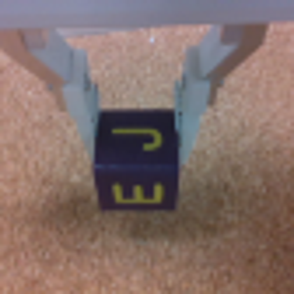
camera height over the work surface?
The lens's height over the work surface is 18.2 cm.
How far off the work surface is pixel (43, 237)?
Measured up from the work surface, pixel (43, 237) is at 0.0 cm.
